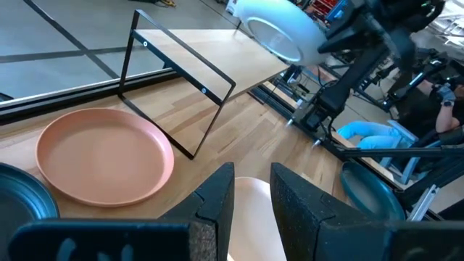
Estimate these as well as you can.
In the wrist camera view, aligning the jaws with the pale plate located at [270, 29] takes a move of 0.05m to the right and 0.08m up.
